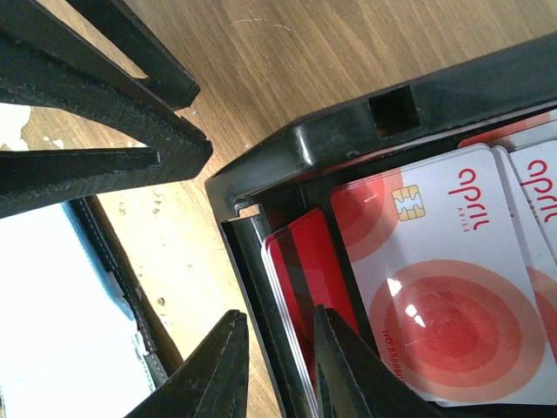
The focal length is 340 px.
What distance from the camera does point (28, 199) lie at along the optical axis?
8.3 cm

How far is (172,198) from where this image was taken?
0.150 metres

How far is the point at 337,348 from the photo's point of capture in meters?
0.071

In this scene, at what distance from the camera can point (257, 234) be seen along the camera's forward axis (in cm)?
9.8

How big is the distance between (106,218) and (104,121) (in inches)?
3.68

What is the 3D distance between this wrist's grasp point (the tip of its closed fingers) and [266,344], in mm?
20

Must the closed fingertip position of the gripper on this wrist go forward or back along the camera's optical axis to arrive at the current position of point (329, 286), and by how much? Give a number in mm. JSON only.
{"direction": "forward", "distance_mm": 18}

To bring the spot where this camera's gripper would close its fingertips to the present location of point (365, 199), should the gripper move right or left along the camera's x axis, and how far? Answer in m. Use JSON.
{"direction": "right", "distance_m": 0.029}

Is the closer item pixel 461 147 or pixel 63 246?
pixel 461 147

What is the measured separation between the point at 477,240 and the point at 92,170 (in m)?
0.116

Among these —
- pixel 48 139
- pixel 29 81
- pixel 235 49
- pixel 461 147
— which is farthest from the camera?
pixel 48 139

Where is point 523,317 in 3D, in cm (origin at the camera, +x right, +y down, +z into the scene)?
(7.8, 3.4, 10.7)

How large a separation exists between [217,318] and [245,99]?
9.6 centimetres

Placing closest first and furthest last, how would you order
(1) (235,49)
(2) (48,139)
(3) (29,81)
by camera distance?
(3) (29,81)
(1) (235,49)
(2) (48,139)

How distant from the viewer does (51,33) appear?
63 mm

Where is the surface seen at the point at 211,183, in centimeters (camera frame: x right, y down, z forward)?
(-2.1, -0.8, 10.4)

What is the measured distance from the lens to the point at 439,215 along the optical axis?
10.9cm

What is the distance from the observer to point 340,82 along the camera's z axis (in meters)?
0.130

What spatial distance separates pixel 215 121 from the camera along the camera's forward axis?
14.2 cm

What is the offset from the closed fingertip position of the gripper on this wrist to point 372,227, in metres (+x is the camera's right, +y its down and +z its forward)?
(0.031, -0.027, 0.021)

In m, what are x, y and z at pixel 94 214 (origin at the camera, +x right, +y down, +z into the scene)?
(-0.087, 0.002, 0.158)

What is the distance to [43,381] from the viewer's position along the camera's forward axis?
17.7cm

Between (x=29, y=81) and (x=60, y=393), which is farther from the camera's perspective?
(x=60, y=393)

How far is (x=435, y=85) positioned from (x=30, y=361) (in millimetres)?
222

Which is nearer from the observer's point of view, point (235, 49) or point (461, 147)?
point (461, 147)

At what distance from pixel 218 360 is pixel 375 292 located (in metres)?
0.071

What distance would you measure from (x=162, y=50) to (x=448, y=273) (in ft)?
0.389
